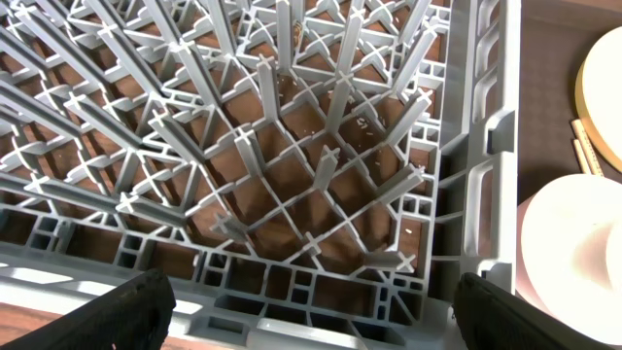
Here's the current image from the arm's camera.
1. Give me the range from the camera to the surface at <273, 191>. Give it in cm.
26.8
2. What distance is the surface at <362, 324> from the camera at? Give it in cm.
23.8
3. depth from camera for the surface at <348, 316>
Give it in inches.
9.4
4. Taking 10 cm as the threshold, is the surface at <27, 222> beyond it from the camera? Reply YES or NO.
YES.
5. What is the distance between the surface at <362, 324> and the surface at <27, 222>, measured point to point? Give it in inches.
10.9
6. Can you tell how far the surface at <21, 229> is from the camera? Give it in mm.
249
